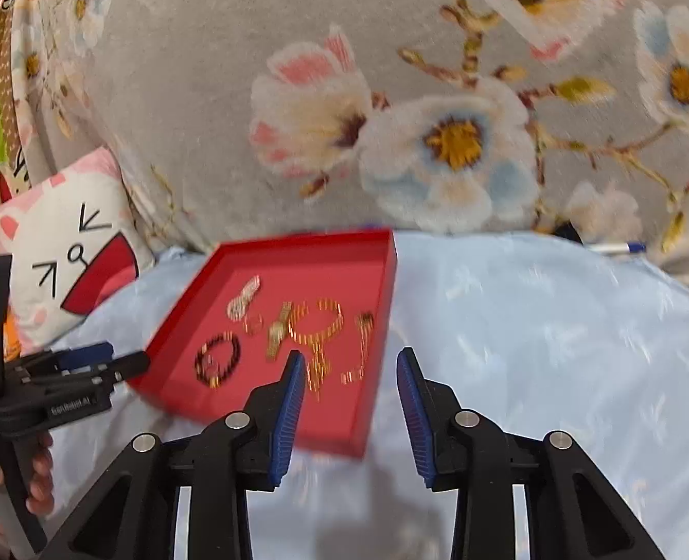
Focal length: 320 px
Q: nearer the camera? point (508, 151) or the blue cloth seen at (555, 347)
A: the blue cloth seen at (555, 347)
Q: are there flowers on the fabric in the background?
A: yes, big ones
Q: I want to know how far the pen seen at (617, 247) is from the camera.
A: approx. 12.1 inches
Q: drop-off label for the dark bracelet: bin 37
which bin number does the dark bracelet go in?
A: bin 37
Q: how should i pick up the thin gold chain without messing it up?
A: grip it gently and lift slowly so it doesn't tangle
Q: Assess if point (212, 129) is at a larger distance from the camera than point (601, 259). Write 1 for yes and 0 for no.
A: 1
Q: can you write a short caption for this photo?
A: robot gripper facing a tray of jewelry
